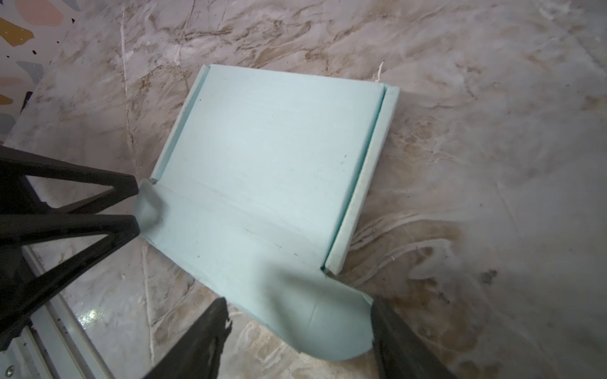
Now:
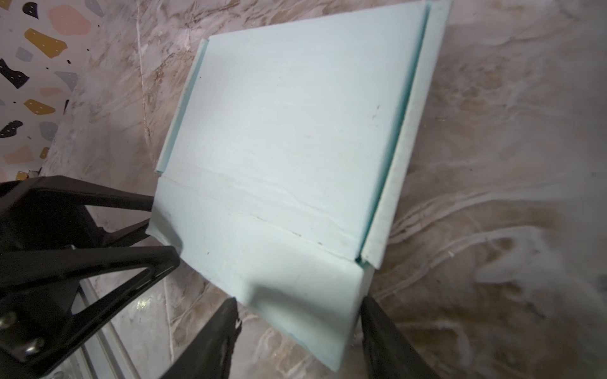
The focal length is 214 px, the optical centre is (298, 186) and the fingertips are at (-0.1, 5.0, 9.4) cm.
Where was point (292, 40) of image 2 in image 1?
[281, 86]
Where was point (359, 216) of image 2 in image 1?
[325, 236]
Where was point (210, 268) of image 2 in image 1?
[199, 270]
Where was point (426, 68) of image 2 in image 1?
[379, 134]
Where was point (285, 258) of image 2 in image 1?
[267, 264]
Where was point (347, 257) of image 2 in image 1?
[315, 266]
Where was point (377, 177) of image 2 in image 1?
[340, 208]
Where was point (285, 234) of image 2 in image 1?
[269, 245]
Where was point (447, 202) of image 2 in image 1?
[392, 220]
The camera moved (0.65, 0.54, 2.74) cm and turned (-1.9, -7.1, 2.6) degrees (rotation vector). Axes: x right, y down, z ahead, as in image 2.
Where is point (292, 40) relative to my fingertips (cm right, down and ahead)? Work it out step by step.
Same point in image 1: (281, 86)
Lens distortion: small
Without the rotation = (281, 86) rotated by (1.9, 7.1, -2.6) degrees = (303, 78)
Shift in y = 78 - 40 = 38 px
Pixels from centre = 78 - 186 = -108 px
Depth = (focal length × move down - pixels from centre × move ahead) / shift = (214 × 0.54 - (-108) × 2.74) / 38 = (115.56 - (-295.92)) / 38 = 411.48 / 38 = 10.8 cm
Right of the camera ≈ -0.3 cm
Down from the camera ≈ -6.9 cm
From the fingertips = (right, down, depth) - fingertips = (-0.3, -6.9, 10.8) - (-0.1, 5.0, 9.4) = (-0.2, -11.9, 1.4) cm
Between the fingers? no
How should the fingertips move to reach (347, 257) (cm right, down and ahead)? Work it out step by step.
Same point in image 1: (315, 266)
Lens distortion: small
Without the rotation = (315, 266) rotated by (1.9, 7.1, -2.6) degrees = (345, 258)
Shift in x = 345 - 347 = -2 px, too small to triangulate
Depth by eye ≈ 8.0 cm
Right of the camera ≈ 1.8 cm
Down from the camera ≈ 2.5 cm
From the fingertips = (right, down, depth) - fingertips = (1.8, 2.5, 8.0) - (-0.1, 5.0, 9.4) = (1.9, -2.5, -1.4) cm
Between the fingers? no
